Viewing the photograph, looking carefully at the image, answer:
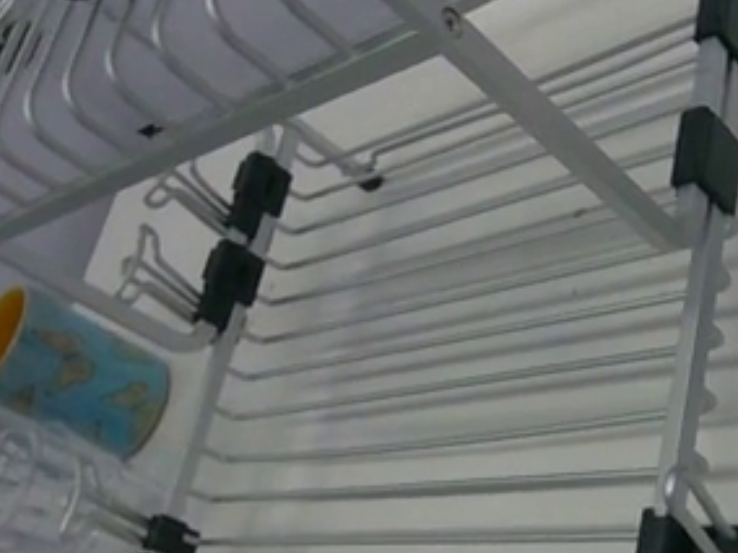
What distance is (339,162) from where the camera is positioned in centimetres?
64.1

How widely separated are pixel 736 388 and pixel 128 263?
309mm

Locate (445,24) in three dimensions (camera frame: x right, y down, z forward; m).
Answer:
(0.020, -0.064, 0.272)

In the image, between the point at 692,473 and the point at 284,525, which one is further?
the point at 284,525

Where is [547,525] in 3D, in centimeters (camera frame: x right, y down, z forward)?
(7.6, 10.6, 42.4)

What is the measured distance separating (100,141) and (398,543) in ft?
0.746

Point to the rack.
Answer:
[466,458]

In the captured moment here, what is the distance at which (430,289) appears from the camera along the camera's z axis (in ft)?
1.860

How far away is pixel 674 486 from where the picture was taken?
0.306 m

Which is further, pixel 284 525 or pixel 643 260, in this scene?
pixel 284 525

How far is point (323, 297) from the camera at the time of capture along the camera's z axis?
2.106 feet

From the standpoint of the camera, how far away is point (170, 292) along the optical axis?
560 mm

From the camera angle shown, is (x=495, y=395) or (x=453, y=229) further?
(x=453, y=229)

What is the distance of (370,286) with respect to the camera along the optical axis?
0.611 meters

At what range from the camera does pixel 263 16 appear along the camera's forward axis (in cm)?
29.1

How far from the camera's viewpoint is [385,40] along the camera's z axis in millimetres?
283

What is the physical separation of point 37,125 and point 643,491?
26.6 centimetres

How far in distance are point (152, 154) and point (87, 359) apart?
1.133 ft
